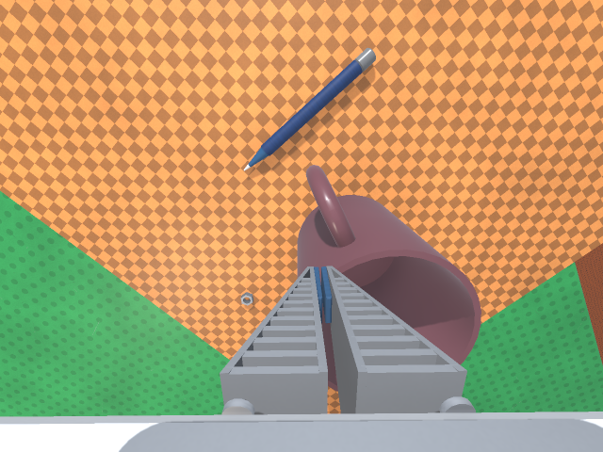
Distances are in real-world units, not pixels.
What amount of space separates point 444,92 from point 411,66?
3.0cm

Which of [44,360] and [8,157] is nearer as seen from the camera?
[8,157]

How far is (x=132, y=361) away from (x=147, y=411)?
68mm

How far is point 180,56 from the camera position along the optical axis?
17.8 centimetres

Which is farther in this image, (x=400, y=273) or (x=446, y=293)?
(x=400, y=273)

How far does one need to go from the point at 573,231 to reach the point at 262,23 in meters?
0.291

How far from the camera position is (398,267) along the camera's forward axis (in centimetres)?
21.4

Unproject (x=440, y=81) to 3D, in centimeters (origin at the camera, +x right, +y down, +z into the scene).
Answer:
(9.6, -10.0, 18.6)

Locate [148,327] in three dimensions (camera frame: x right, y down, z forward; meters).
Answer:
(-0.142, 0.094, 0.249)

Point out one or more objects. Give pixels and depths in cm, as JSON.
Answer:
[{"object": "mug", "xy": [391, 277], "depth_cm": 21.8}, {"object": "pen", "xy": [315, 105], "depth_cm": 18.1}, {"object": "nut", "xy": [247, 296], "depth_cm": 23.4}]

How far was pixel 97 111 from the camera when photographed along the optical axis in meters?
0.188

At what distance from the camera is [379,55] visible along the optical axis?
18.0 centimetres

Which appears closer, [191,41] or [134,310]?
[191,41]

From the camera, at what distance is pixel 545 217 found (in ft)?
0.722

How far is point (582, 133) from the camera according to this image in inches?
7.82

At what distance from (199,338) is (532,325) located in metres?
0.318

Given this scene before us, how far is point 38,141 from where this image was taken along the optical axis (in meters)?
0.194

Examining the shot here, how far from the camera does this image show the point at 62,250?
0.731 feet
